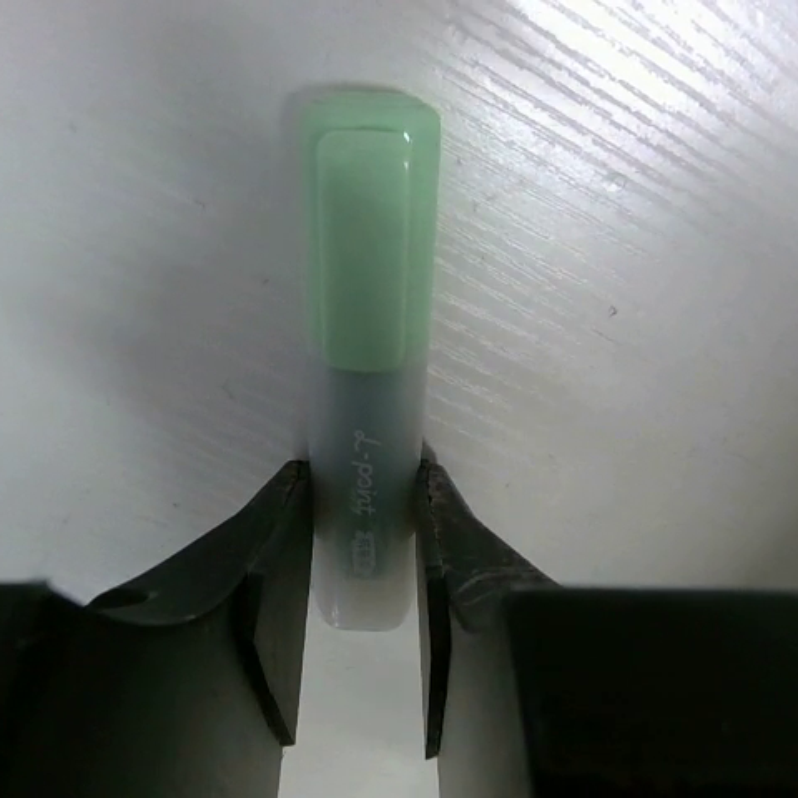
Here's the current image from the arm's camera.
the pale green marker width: 2 cm
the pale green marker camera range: 10 cm
